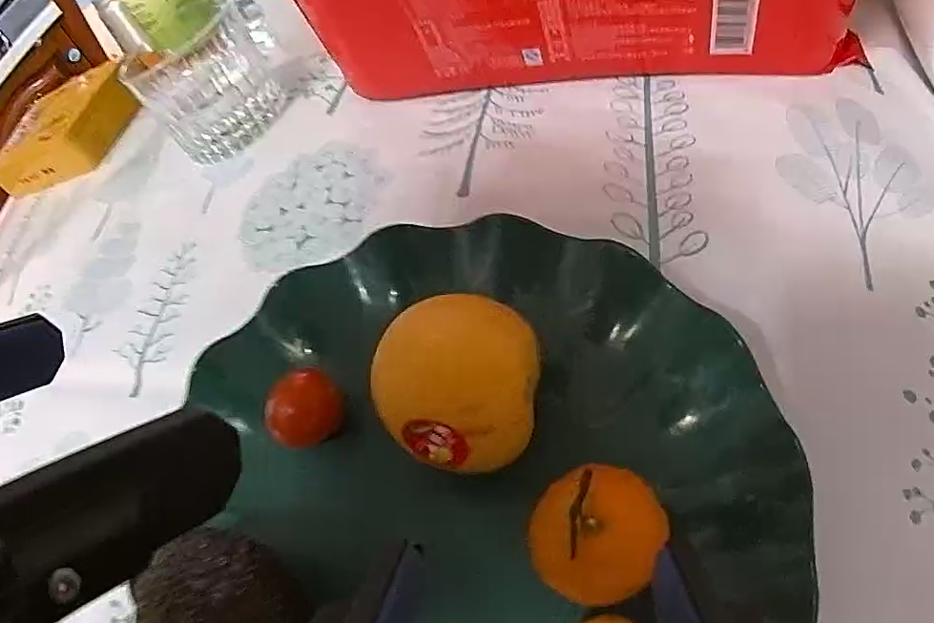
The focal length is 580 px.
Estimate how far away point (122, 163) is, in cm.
34.5
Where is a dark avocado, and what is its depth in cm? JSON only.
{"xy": [218, 603], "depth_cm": 14.2}
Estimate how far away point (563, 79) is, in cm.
27.7
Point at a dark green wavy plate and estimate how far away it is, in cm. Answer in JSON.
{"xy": [772, 432], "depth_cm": 16.7}
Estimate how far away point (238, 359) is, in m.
0.216
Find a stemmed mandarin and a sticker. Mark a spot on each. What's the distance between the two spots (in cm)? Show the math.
Stemmed mandarin: at (598, 534), depth ≈ 15.2 cm
Sticker: at (435, 443), depth ≈ 17.1 cm
Difference across the image ≈ 5.2 cm
Depth difference = 17.1 − 15.2 = 1.9 cm
Distance = √(difference across the image² + depth difference²) = √(5.2² + 1.9²) = 5.5 cm
